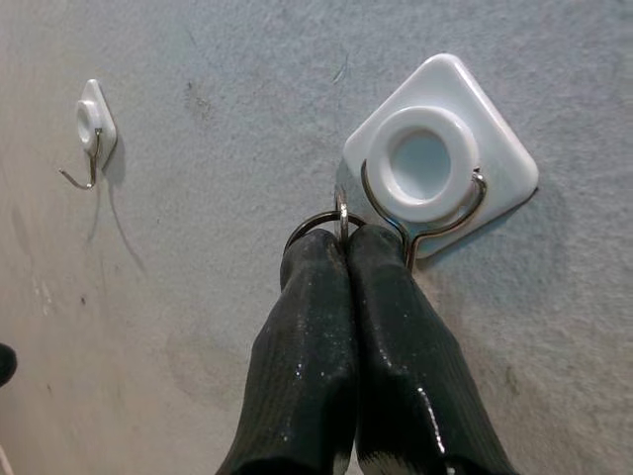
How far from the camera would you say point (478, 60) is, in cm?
9.7 cm

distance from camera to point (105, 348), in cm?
32.5 cm

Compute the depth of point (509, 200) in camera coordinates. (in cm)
9.6 cm

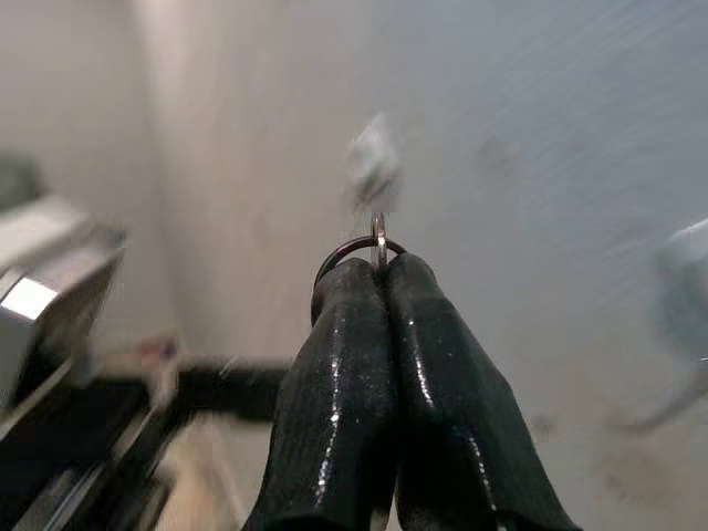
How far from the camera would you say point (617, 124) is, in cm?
15.8 cm

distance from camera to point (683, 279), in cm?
14.7 cm

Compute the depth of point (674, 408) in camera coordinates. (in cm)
15.9 cm

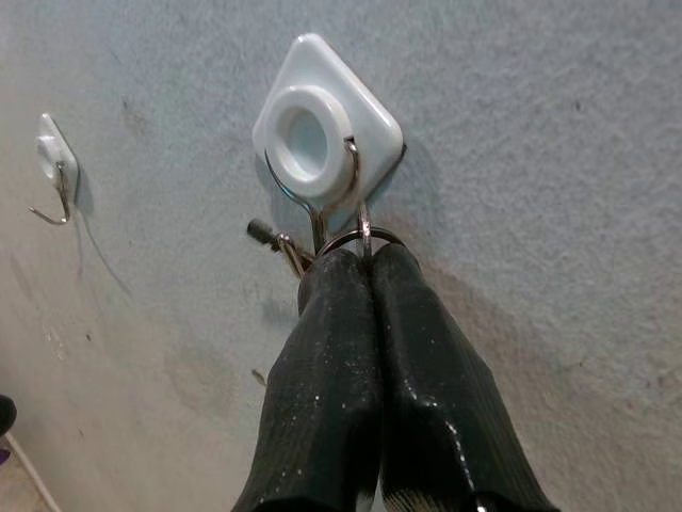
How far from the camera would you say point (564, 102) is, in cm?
8.3 cm

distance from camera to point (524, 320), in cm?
10.3 cm

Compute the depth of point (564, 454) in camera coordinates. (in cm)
10.9 cm

